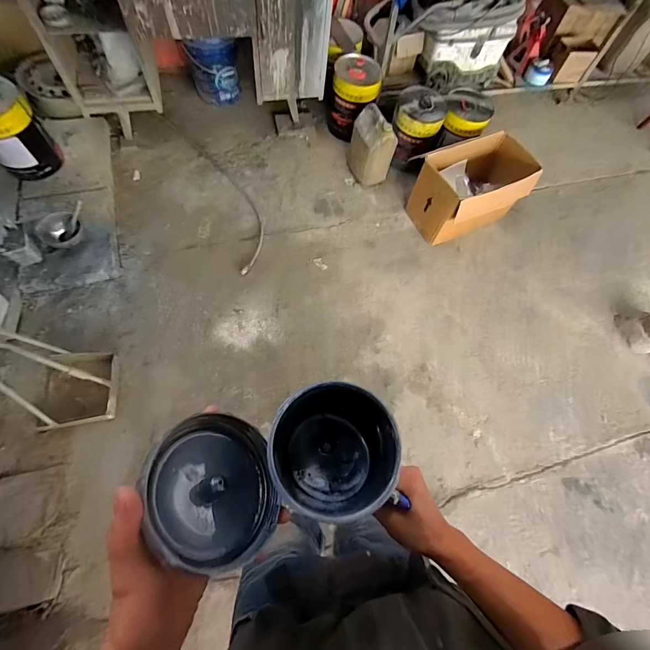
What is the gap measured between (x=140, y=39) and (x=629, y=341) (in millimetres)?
2424

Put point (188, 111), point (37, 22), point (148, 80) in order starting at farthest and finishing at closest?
point (188, 111)
point (148, 80)
point (37, 22)

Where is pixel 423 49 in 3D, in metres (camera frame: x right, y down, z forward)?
(0.515, -1.445, 1.797)

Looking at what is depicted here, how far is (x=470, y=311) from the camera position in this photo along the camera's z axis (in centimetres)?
164.1

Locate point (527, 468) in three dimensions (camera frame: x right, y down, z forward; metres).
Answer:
(0.809, 0.573, 1.368)

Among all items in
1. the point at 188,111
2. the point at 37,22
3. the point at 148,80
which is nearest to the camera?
the point at 37,22

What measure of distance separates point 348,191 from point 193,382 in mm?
1268

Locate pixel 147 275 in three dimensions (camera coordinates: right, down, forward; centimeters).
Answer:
(-83.7, -23.3, 161.4)

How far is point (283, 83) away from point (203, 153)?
57.4 centimetres

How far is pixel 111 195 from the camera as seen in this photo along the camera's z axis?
1712 mm

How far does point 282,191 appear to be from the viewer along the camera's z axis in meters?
1.842

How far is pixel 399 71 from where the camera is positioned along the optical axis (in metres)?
1.909

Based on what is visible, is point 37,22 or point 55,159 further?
point 55,159

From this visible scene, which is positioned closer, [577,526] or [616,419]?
[577,526]

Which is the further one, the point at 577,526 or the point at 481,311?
the point at 481,311

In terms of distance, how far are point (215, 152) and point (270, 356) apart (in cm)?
123.7

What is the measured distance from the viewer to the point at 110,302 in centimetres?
155.0

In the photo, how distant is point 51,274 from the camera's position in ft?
5.039

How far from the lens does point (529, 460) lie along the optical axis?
1.384 metres

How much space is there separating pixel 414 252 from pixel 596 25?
171.6cm

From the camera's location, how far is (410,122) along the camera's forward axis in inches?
65.06

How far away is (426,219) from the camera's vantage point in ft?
5.644

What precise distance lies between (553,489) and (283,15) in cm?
223.7
